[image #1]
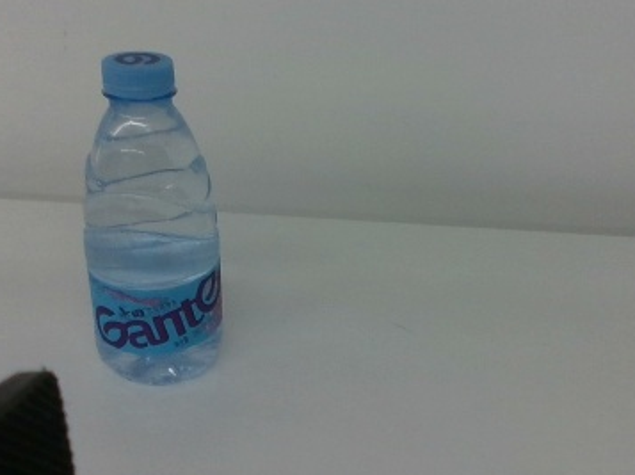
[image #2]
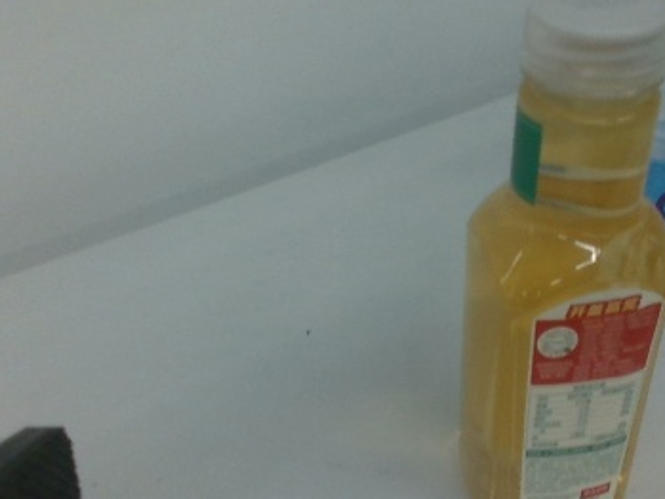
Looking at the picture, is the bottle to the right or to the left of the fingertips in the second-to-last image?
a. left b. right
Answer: a
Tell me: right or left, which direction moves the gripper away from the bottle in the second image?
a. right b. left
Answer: b
